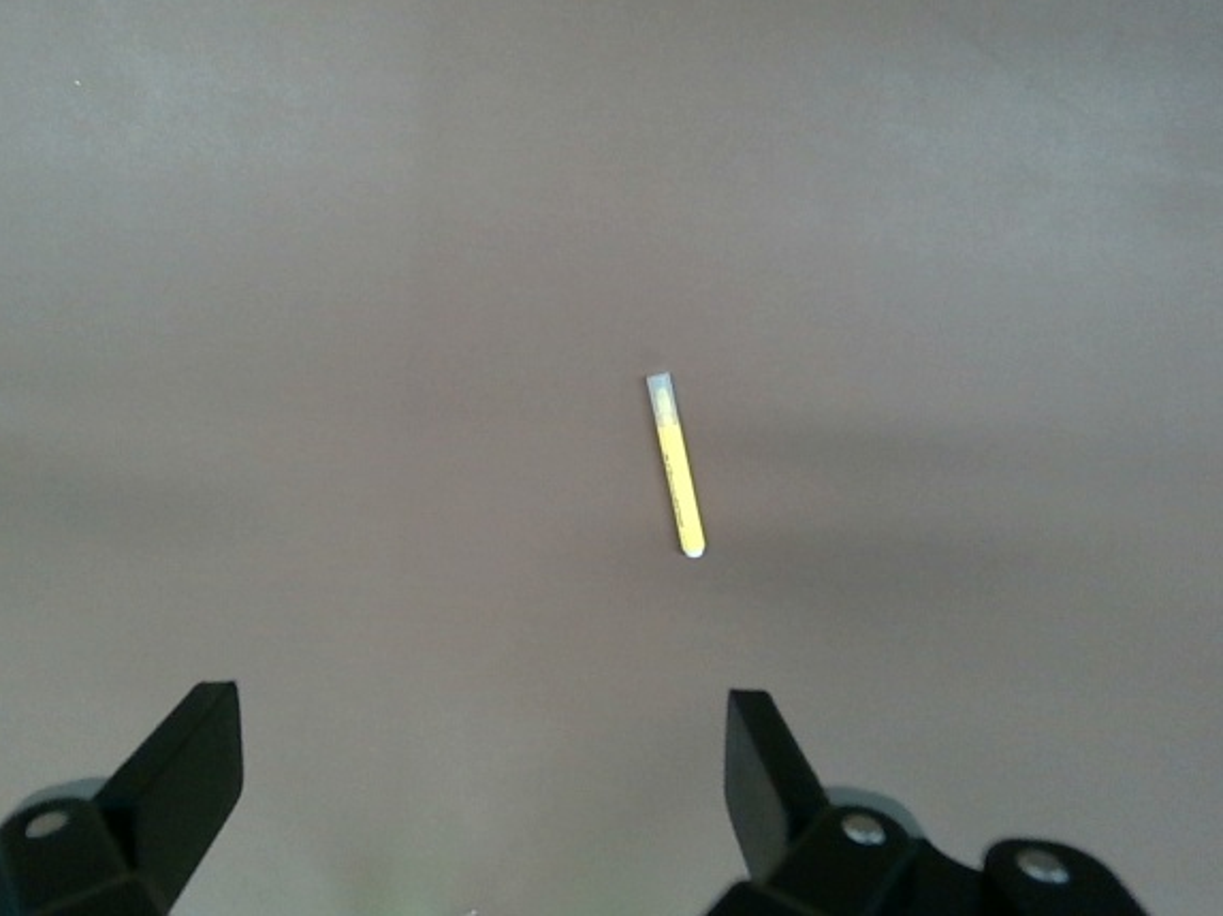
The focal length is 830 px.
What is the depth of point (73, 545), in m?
0.567
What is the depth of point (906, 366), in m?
0.560
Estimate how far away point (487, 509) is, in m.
0.572
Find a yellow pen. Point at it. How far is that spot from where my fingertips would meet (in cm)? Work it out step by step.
Where the fingertips would meet: at (491, 707), depth: about 16.4 cm
Yellow pen: at (660, 383), depth: about 55.7 cm
Ahead = object depth - fingertip depth = 55.7 - 16.4 = 39.3 cm
Right of the fingertips: about 8.8 cm
Down from the fingertips: about -7.6 cm
Straight-line distance = sqrt(ahead^2 + right^2 + down^2) = sqrt(39.3^2 + 8.8^2 + (-7.6)^2) = 41.0 cm
